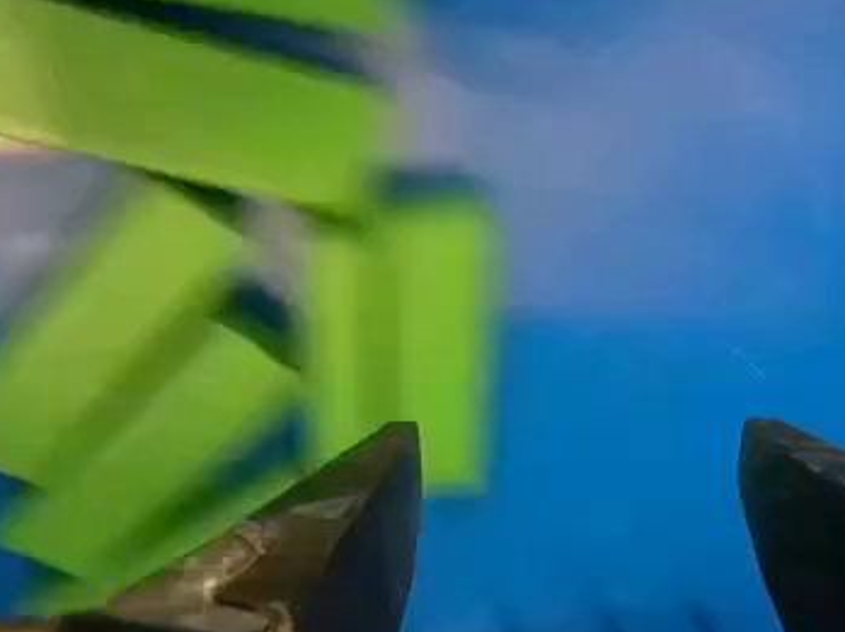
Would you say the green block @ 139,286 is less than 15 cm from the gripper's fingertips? yes
